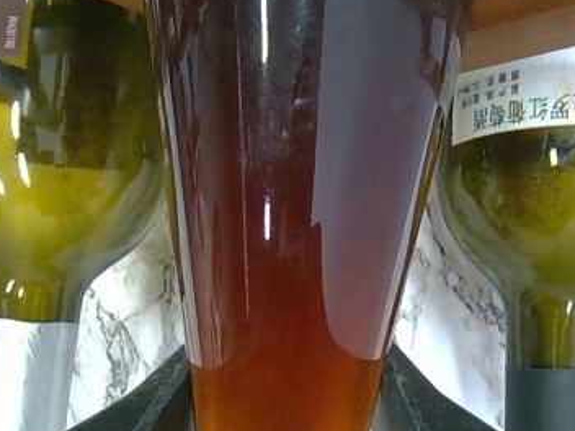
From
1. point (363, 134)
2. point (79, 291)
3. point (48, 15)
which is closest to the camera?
point (363, 134)

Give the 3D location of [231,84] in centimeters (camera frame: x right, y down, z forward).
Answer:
(-0.8, -1.9, 9.8)

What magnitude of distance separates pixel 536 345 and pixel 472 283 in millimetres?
93

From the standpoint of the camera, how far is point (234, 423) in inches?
4.10

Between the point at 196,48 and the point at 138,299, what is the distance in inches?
7.19

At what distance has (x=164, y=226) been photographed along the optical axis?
26.9 centimetres

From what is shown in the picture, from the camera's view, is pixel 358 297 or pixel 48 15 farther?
pixel 48 15

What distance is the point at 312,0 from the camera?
0.311 ft

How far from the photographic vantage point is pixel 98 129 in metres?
0.172

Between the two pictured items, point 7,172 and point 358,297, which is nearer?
point 358,297

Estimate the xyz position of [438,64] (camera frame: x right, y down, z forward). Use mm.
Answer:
(25, -25, 106)

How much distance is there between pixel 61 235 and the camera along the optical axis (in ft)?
0.565

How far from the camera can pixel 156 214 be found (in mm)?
193

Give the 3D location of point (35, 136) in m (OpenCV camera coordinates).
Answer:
(-0.063, -0.020, 0.166)

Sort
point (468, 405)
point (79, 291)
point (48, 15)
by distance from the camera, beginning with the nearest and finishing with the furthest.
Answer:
point (48, 15) → point (79, 291) → point (468, 405)

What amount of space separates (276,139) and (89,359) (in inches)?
7.72

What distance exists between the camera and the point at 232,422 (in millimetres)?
104

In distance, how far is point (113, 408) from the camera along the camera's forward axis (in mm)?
102

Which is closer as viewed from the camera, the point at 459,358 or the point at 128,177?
the point at 128,177

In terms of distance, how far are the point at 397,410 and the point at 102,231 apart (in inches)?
4.29

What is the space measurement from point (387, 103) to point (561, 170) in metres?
0.077

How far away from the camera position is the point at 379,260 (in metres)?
0.105

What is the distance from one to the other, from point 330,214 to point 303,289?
0.013 metres
